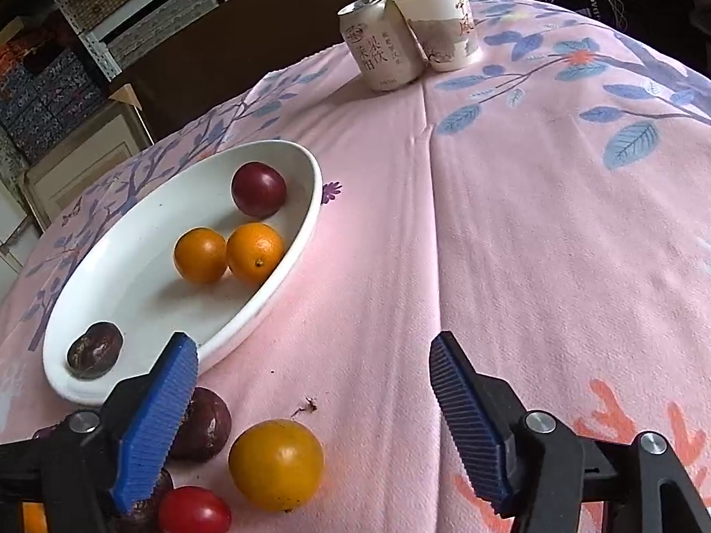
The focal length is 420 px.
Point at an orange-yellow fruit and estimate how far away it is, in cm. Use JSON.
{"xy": [277, 463], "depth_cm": 13.4}
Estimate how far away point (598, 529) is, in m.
0.083
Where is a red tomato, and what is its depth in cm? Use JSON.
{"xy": [195, 515], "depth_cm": 13.7}
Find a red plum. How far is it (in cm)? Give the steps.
Position in the image: (258, 190)
Edge pixels: (237, 170), (278, 210)
Apparent size = √((278 − 237)² + (210 − 170)²) = 57 px
Actual size ≈ 4.2 cm
Depth = focal length × actual size / apparent size = 420 × 4.2 / 57 = 30.9 cm
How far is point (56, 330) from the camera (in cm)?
29.0
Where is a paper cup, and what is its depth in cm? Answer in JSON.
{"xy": [439, 20], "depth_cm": 32.5}
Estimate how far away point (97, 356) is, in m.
0.247
